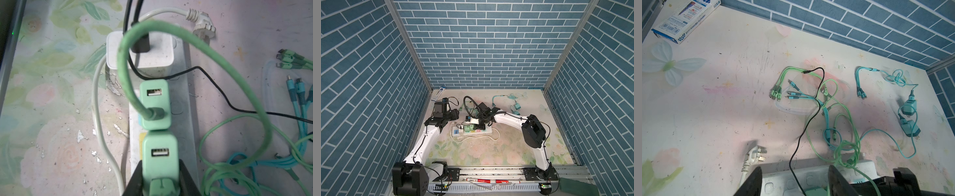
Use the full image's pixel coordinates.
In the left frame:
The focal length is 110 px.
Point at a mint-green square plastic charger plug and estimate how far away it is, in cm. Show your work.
Location: (159, 152)
Edge pixels: (142, 162), (178, 162)
Size in pixels = 178 − 142 = 36 px
True size ≈ 2.5 cm
Distance = focal length × true size ÷ size in pixels = 110 × 2.5 ÷ 36 = 7.6 cm
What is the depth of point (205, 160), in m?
0.156
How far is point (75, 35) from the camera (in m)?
0.185
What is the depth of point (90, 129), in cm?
16.2
